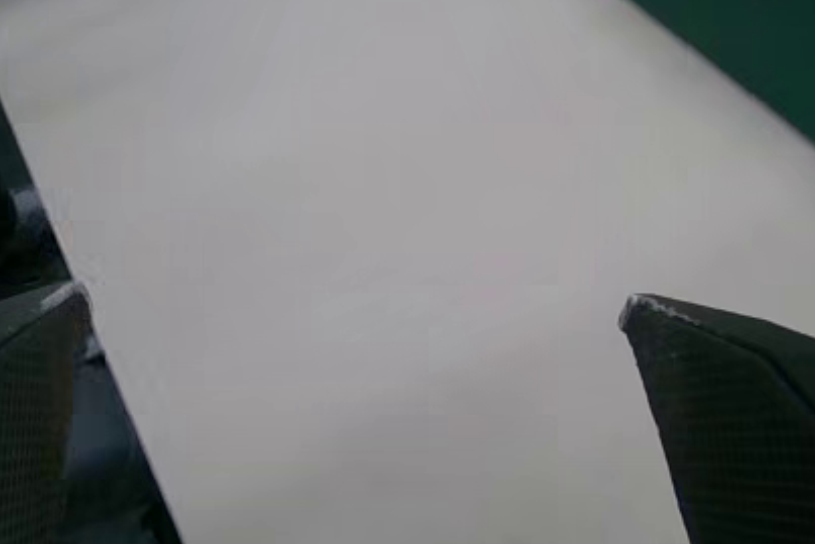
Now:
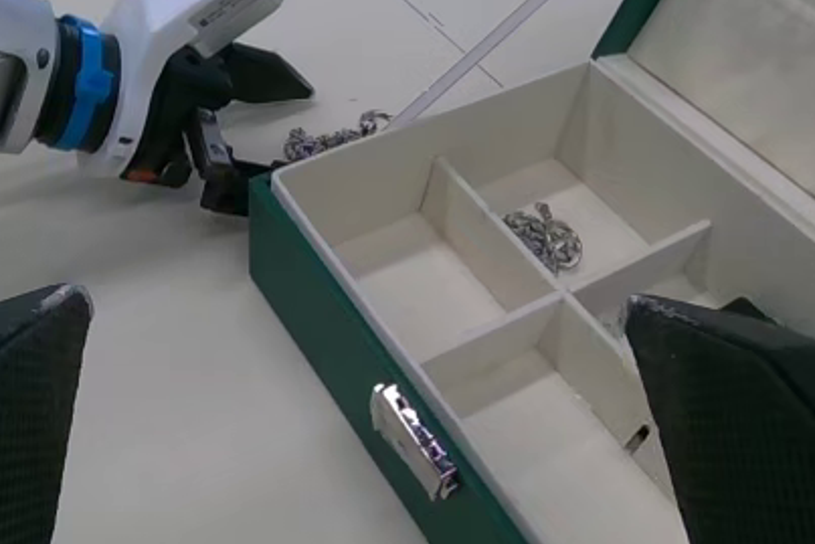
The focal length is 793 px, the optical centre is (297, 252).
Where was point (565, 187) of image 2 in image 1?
out of view
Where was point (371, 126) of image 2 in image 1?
out of view
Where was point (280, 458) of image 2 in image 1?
[559, 32]
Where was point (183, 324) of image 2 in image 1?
out of view
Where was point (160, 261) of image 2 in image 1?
out of view
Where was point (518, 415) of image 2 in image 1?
out of view
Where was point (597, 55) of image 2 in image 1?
out of view
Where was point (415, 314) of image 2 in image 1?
out of view
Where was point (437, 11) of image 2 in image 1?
out of view
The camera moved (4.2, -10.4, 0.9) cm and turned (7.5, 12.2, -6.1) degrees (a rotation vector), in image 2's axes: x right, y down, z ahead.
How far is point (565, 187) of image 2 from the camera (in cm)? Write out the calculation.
Match in image 1: out of view, so can't triangulate
Depth: about 37.0 cm
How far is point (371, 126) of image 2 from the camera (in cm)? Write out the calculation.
Match in image 1: out of view, so can't triangulate
Depth: about 38.5 cm
